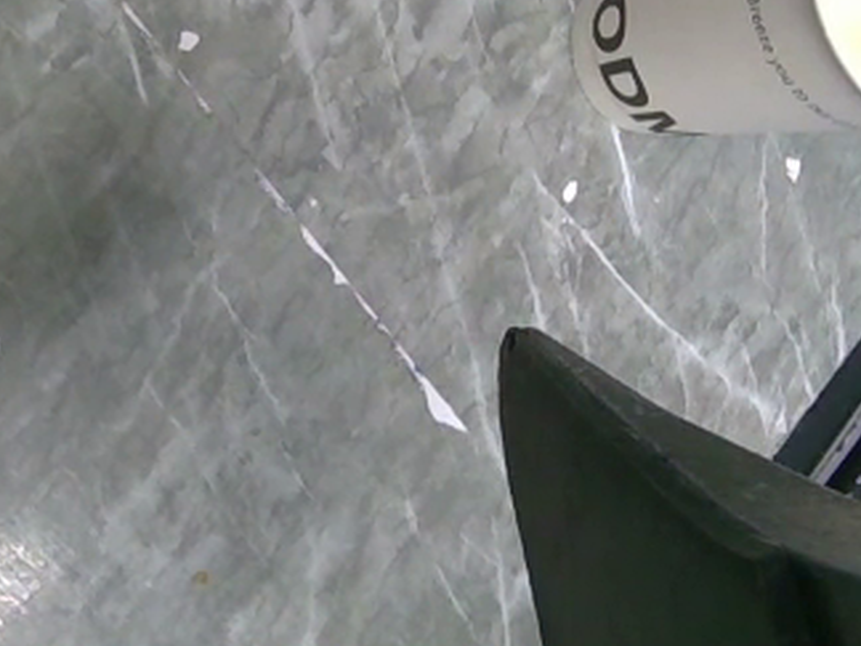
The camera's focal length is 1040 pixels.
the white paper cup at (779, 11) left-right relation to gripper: Right
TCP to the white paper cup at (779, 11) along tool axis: 0.133 m
